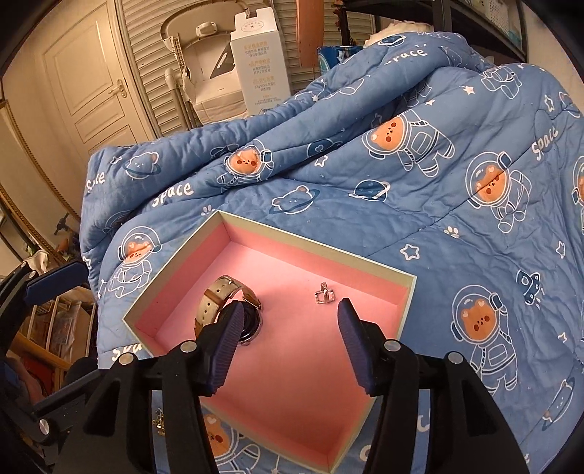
Comparing how far the surface at (122, 302) and the surface at (303, 197) are from the camera, the farther is the surface at (303, 197).
Comparing the surface at (204, 256) and the surface at (317, 256), the more distant object is the surface at (204, 256).
The estimated distance from the surface at (346, 303) to the surface at (265, 305) is 10.8 cm.
Looking through the camera, the surface at (265, 305) is about 20.3 cm away.
